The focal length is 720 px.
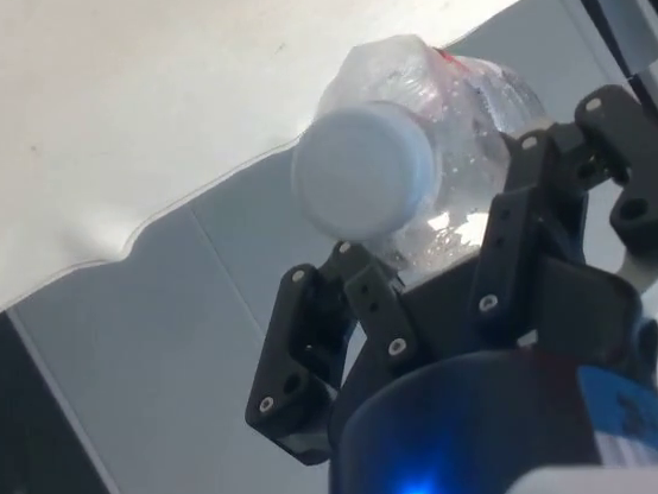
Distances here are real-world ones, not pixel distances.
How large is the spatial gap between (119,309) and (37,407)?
200mm

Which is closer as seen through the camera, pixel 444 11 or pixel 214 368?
pixel 444 11

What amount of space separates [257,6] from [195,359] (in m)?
0.87

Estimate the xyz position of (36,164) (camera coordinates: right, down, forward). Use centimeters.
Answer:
(-17.1, -4.8, 43.2)

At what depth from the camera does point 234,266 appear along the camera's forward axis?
117.9 cm

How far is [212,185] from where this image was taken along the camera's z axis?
0.75 m

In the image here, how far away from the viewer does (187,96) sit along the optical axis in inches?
18.19

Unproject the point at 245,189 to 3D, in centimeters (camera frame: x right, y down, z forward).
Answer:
(-13.5, -9.3, 117.3)

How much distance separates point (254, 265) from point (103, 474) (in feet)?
1.35

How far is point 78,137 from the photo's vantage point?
428 millimetres

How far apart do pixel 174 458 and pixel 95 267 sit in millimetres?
334

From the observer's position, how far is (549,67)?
1.13 m

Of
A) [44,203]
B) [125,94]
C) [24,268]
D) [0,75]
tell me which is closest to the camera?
[0,75]

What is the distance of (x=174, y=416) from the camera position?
1181 millimetres

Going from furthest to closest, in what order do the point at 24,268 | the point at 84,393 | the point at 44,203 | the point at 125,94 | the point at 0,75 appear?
the point at 84,393 → the point at 24,268 → the point at 44,203 → the point at 125,94 → the point at 0,75

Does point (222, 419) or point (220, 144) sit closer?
point (220, 144)

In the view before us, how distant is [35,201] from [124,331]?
28.14 inches

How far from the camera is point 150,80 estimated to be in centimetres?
40.5

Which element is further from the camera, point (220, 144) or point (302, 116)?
point (302, 116)

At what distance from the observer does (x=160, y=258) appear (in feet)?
3.85

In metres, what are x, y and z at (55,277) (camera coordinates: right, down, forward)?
(-0.278, 0.031, 0.746)

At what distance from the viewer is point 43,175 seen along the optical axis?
1.495ft

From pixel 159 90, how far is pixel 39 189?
0.11m
